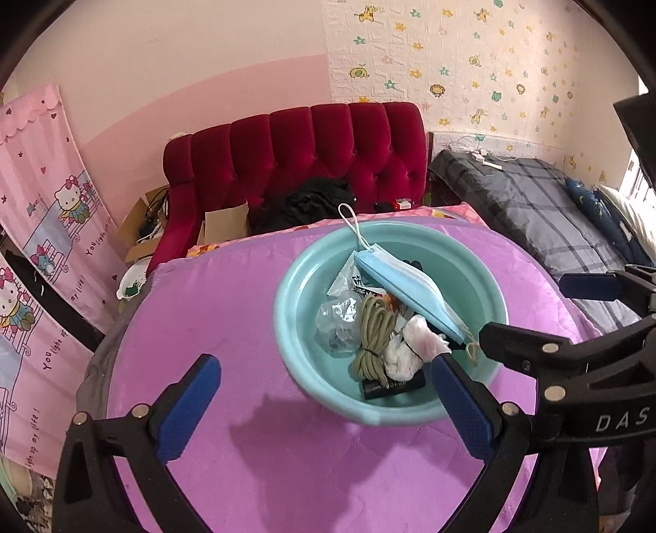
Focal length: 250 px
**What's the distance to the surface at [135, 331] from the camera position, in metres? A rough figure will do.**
0.36

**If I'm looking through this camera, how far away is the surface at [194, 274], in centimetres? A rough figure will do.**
43

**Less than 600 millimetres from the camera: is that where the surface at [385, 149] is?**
no

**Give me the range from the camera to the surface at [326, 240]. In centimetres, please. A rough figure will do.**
33

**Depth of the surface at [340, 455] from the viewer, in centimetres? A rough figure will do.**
24

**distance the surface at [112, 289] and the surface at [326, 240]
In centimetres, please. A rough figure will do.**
137

